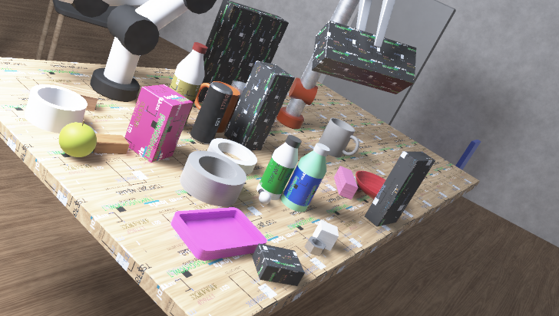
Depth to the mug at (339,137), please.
139.5 cm

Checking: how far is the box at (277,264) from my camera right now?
77.3 cm

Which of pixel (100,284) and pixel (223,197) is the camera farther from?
pixel (100,284)

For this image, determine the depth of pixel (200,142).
110.8 cm

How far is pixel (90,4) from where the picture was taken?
107.4 cm

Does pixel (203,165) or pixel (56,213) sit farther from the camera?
pixel (56,213)

